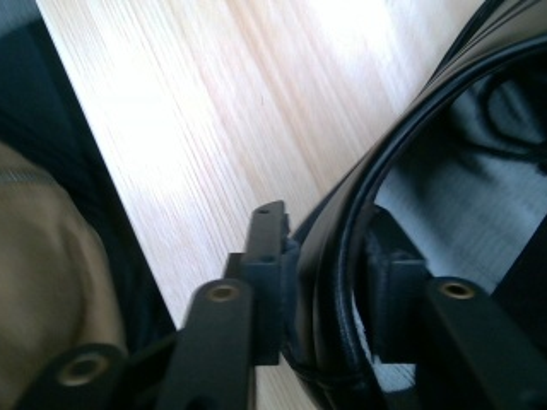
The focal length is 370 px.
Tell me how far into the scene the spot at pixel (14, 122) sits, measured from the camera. ~25.9 cm
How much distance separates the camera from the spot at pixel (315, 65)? ~17.2 cm
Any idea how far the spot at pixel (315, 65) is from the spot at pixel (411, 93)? ~4.6 cm
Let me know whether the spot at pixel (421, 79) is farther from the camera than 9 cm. yep
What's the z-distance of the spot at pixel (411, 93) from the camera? ~16.8 cm
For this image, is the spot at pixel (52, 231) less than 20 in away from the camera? yep
